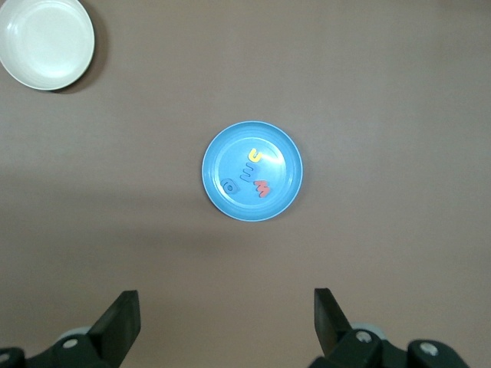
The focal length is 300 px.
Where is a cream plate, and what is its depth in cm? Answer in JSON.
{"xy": [46, 42], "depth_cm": 59.2}
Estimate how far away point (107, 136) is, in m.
0.611
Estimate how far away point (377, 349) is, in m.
0.097
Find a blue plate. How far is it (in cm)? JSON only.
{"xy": [230, 153], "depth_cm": 59.9}
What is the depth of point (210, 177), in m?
0.596
